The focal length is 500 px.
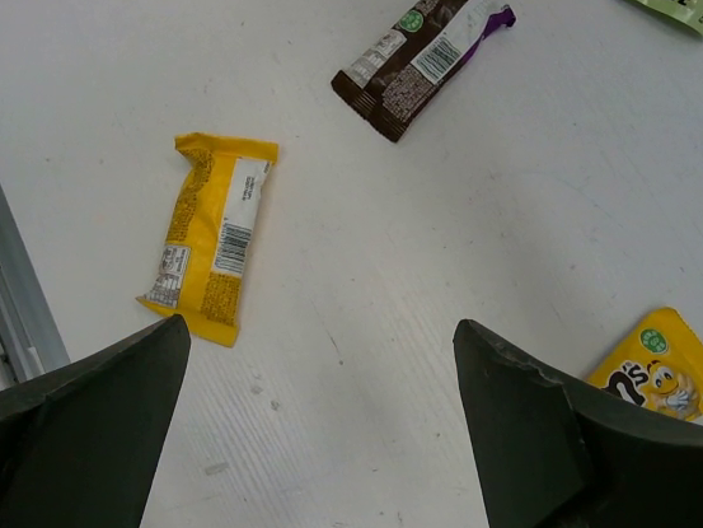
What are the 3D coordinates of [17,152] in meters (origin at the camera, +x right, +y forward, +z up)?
(-0.233, 0.341, 0.078)

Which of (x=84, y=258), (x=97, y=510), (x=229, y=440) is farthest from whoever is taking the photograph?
(x=84, y=258)

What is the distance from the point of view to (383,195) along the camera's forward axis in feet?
1.080

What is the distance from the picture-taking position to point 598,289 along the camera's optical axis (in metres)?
0.314

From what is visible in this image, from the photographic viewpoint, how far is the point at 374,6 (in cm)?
35.7

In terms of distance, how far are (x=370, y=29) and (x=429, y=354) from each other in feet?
0.748

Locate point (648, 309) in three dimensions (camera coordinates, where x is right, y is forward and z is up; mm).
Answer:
(185, 311, -29)

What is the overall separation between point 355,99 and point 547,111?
0.130m

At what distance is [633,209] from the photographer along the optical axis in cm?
32.4

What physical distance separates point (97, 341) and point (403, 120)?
0.802 feet

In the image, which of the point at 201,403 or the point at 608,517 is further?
the point at 201,403

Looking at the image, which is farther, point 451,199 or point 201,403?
point 451,199

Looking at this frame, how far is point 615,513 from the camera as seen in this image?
2.50 inches

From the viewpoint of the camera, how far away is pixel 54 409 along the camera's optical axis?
80 millimetres

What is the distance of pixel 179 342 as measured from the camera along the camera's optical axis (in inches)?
5.58

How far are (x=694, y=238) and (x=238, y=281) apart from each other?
290 mm

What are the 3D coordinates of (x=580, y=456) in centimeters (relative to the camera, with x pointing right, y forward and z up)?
(3.4, 7.3, -2.8)

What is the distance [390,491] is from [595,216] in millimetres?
215

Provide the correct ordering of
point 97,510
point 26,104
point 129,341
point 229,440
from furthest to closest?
point 26,104
point 229,440
point 129,341
point 97,510

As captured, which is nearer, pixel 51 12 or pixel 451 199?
pixel 451 199

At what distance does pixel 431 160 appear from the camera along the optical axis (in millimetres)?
333

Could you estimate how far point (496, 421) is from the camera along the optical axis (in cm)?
11.2

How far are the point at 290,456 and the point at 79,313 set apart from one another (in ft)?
0.539
